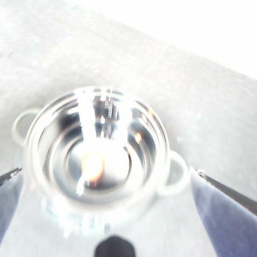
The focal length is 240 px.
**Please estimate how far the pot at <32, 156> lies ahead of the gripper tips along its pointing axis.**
23.6 centimetres

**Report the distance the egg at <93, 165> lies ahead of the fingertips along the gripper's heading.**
32.6 centimetres

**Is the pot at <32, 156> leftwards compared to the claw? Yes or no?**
Yes

